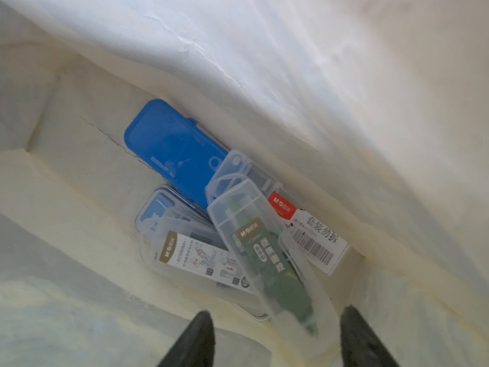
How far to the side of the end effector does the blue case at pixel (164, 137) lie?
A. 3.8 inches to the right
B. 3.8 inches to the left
B. 3.8 inches to the left

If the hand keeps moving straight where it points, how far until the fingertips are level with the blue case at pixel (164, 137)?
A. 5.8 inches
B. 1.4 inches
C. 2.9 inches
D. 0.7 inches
A. 5.8 inches

